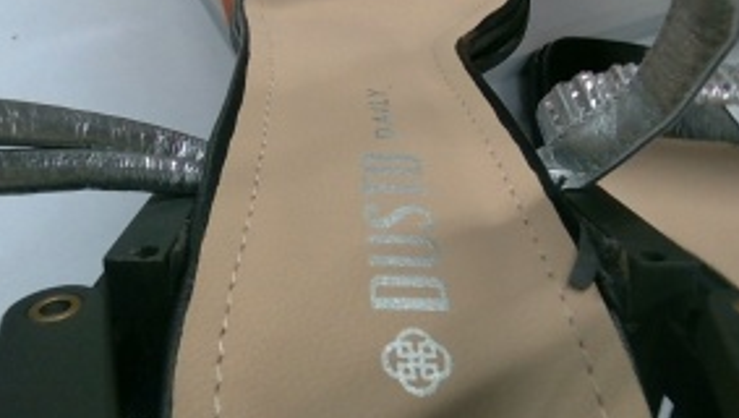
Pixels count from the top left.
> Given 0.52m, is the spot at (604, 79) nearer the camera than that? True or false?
true
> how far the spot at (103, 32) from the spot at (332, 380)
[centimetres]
Roughly 24.9cm.
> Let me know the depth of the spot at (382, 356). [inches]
Roughly 2.7in from the viewpoint.
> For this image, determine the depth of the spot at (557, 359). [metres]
I'd estimate 0.070m.
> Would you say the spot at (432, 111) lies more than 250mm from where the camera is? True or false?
false
